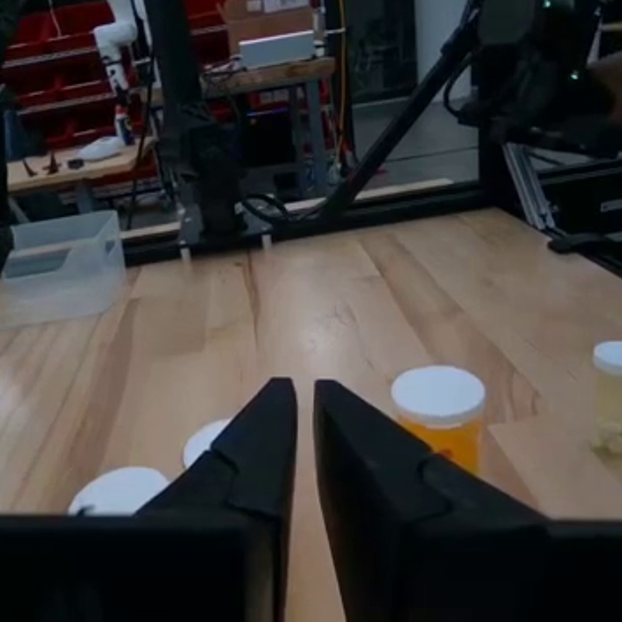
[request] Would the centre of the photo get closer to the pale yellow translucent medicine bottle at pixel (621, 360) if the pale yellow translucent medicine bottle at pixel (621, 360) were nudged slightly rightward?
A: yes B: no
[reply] B
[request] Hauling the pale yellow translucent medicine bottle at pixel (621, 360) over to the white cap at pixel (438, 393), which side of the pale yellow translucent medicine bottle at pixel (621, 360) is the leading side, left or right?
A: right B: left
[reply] B
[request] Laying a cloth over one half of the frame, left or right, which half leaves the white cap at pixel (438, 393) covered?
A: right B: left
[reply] A
